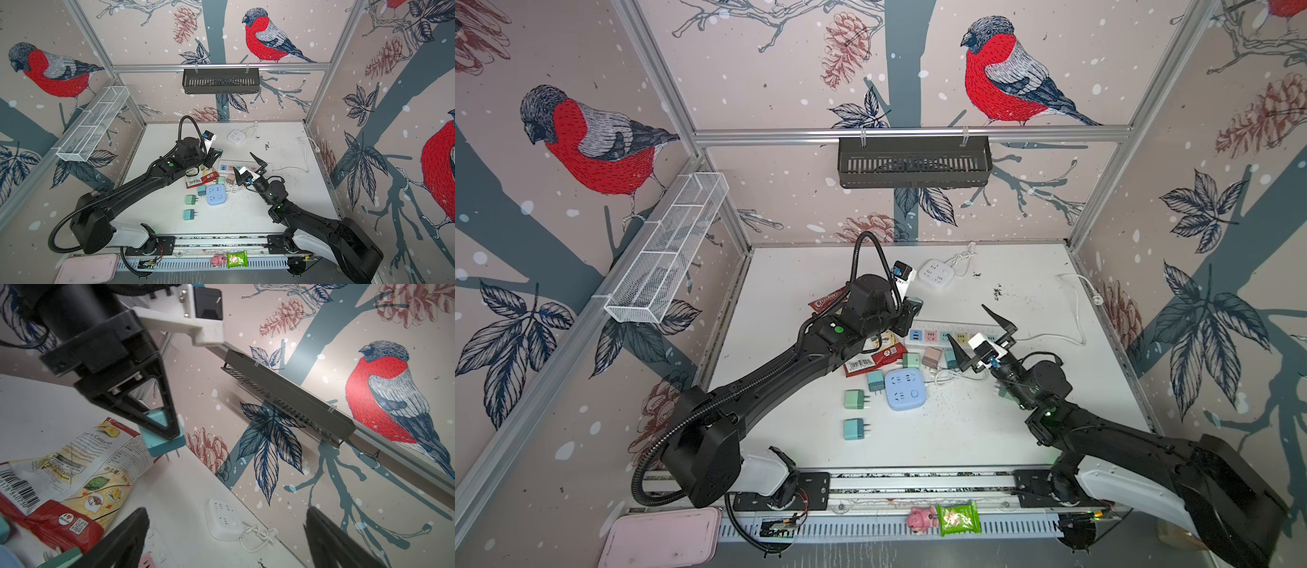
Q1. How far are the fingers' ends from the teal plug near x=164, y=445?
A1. 0.107 metres.

